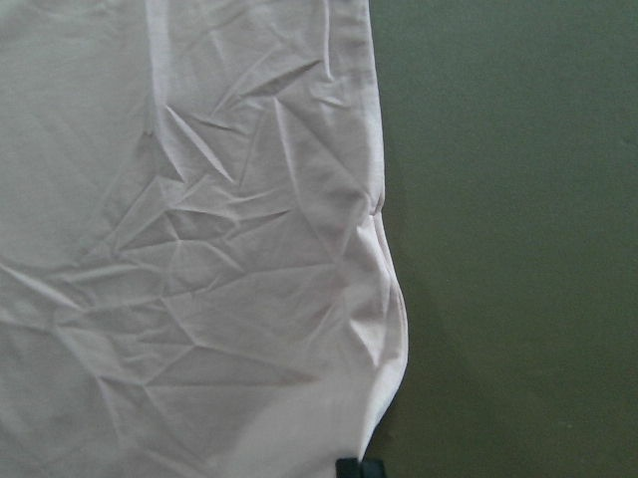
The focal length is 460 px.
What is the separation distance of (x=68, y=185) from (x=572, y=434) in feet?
0.860

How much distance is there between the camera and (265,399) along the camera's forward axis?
0.694ft

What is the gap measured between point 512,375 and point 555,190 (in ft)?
0.276

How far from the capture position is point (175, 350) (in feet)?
0.717

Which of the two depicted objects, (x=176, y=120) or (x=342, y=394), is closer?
(x=342, y=394)

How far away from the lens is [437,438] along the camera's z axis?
0.660 ft

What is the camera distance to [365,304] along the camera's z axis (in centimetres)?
20.8

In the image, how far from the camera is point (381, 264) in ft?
0.688

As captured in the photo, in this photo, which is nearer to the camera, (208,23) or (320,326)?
(320,326)

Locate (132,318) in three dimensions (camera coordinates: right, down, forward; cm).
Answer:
(-9.1, 3.9, 22.2)

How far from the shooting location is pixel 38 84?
0.241m

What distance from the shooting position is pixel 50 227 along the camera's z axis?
0.232 metres

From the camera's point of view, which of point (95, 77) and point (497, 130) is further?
point (95, 77)

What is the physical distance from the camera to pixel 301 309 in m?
0.213

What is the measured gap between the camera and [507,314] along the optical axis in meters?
0.203

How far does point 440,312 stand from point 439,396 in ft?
0.121

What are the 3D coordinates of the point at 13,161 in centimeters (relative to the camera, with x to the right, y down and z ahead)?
(-15.9, -3.9, 23.9)

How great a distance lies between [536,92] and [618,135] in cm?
4.0

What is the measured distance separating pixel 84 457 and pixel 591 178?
0.267 m

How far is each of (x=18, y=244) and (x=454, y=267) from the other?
21.5 cm

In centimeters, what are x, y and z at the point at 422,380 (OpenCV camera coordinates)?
(4.5, 6.4, 20.4)
